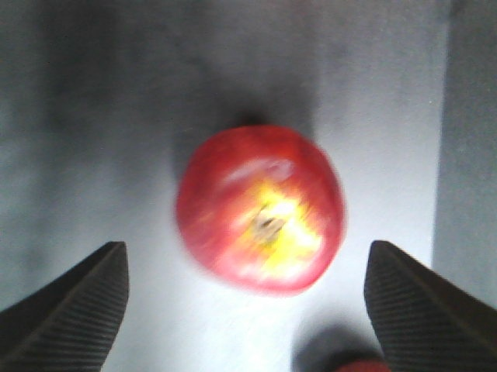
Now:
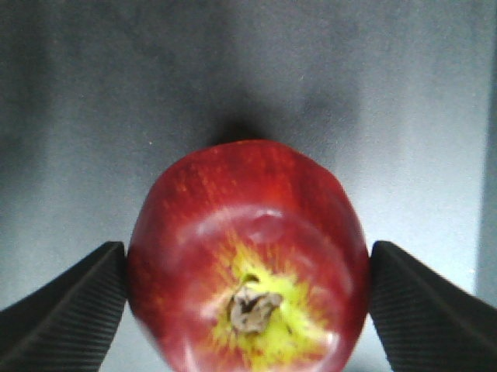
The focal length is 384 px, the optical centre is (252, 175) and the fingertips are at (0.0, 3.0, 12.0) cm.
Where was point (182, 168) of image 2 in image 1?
[221, 138]
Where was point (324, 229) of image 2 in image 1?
[316, 175]
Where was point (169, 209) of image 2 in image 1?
[212, 162]
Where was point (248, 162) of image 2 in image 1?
[266, 135]
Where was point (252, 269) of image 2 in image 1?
[268, 198]
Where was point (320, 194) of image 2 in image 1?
[313, 158]
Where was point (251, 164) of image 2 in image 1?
[268, 136]
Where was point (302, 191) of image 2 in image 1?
[301, 153]
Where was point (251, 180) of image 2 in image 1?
[269, 144]
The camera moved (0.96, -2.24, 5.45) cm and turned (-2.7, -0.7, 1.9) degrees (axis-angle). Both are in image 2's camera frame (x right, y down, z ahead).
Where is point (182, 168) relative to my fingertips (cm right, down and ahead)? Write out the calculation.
Same point in image 1: (221, 138)
Lens distortion: small
With the camera's turn undone = (221, 138) rotated by (2.7, 0.7, -1.9) degrees = (224, 121)
Disparity in y = 121 − 168 = -47 px
Pixels from centre = 121 − 175 = -54 px
Depth = (focal length × move down − pixels from centre × move ahead) / disparity = (384 × (-2.24) − (-54) × 5.45) / (-47) = (-860.16 − (-294.3)) / (-47) = -565.86 / (-47) = 12.0 cm
Right of the camera = (x − centre x) × depth / focal length = (182 − 252) × 12.0 / 384 = -2.2 cm
Down from the camera = (y − centre y) × depth / focal length = (168 − 175) × 12.0 / 384 = -0.2 cm
From the fingertips = (right, down, depth) − fingertips = (-2.2, -0.2, 12.0) − (0.0, 3.0, 12.0) = (-2.2, -3.2, 0.0) cm
Is that point where the fingertips would close? no
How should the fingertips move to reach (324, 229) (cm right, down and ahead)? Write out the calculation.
Same point in image 1: (316, 175)
Lens distortion: small
With the camera's turn undone = (316, 175) rotated by (2.7, 0.7, -1.9) degrees = (321, 155)
Disparity in y = 155 − 229 = -74 px
Pixels from centre = 155 − 175 = -20 px
Depth = (focal length × move down − pixels from centre × move ahead) / disparity = (384 × (-2.24) − (-20) × 5.45) / (-74) = (-860.16 − (-109)) / (-74) = -751.16 / (-74) = 10.2 cm
Right of the camera = (x − centre x) × depth / focal length = (324 − 252) × 10.2 / 384 = 1.9 cm
Down from the camera = (y − centre y) × depth / focal length = (229 − 175) × 10.2 / 384 = 1.4 cm
From the fingertips = (right, down, depth) − fingertips = (1.9, 1.4, 10.2) − (0.0, 3.0, 12.0) = (1.9, -1.6, -1.8) cm
Is that point where the fingertips would close? no
